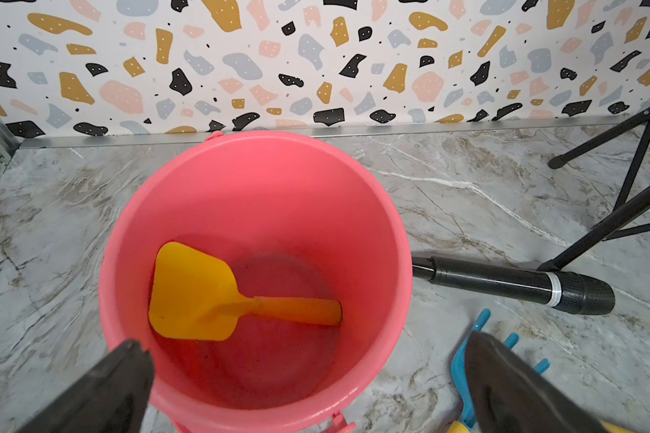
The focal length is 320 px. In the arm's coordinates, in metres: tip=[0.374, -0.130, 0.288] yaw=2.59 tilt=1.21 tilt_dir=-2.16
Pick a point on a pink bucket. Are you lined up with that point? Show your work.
Pink bucket: at (266, 189)
Going straight down, the gripper lands at: (290, 412)
Gap right in the image ~ -0.029 m
Gap up in the image ~ 0.182 m
Image right, in the arm's axes = (cos(yaw), sin(yaw)) = (cos(2.59), sin(2.59)) = (-0.852, 0.524)
Image up, in the arm's axes = (-sin(yaw), cos(yaw)) = (-0.524, -0.852)
Move = gap right * image right + gap up * image up = -0.029 * (-0.852, 0.524) + 0.182 * (-0.524, -0.852) = (-0.071, -0.170) m
New position = tip + move = (0.374, -0.130) + (-0.071, -0.170) = (0.303, -0.300) m
Distance to move = sqrt((-0.071)**2 + (-0.170)**2) = 0.184 m
Lined up (within 0.02 m)? 0.184 >= 0.02, so no
